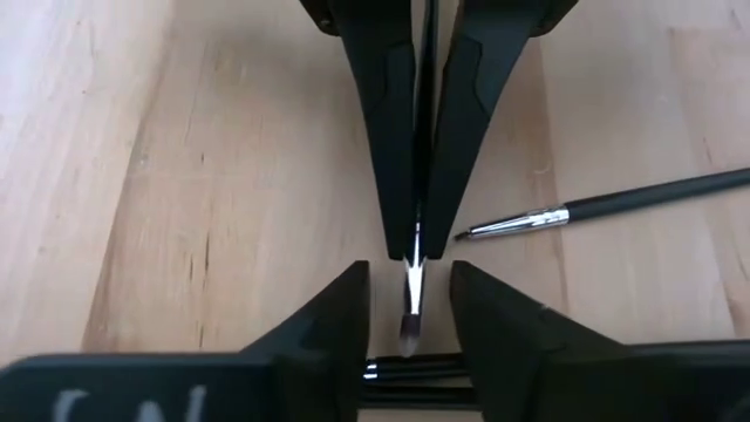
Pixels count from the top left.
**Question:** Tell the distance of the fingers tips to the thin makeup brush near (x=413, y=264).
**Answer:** Around 1.3 centimeters

